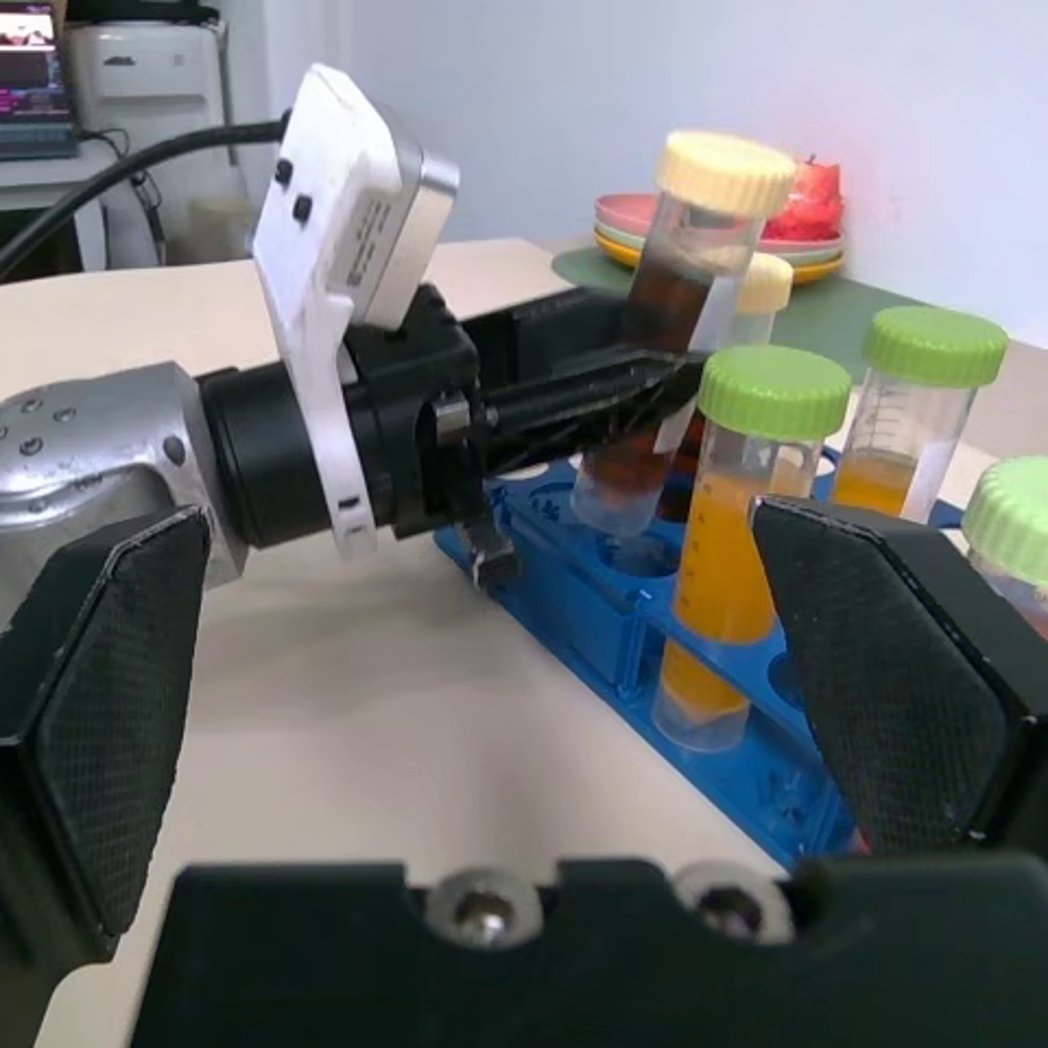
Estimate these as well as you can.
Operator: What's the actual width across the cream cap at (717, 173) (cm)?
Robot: 3.2 cm
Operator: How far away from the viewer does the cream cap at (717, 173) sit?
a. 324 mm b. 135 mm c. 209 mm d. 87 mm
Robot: c.
